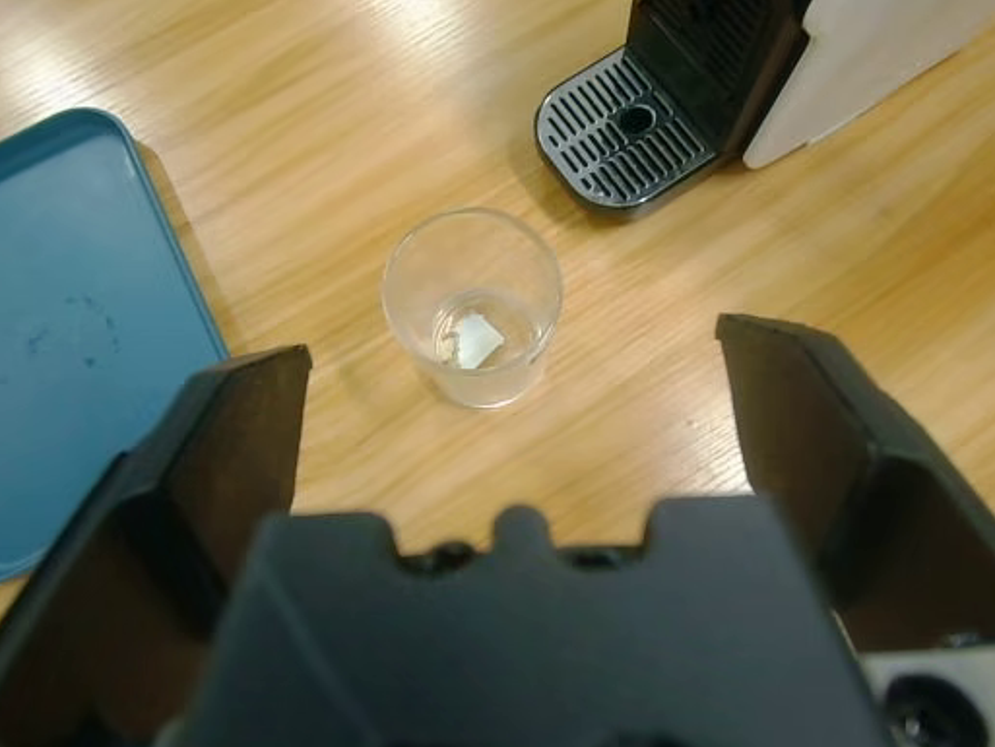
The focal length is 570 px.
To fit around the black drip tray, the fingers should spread 73 millimetres.
